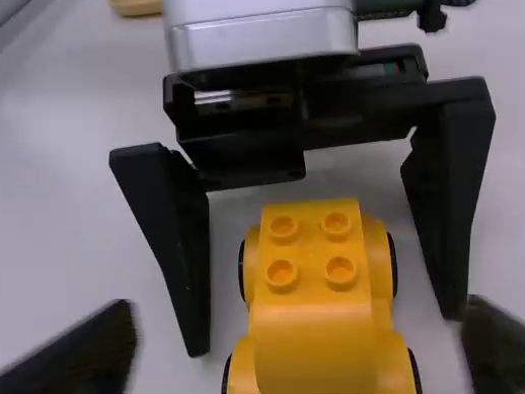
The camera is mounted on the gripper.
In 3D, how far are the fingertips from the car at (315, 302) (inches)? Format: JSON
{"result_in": 0.4}
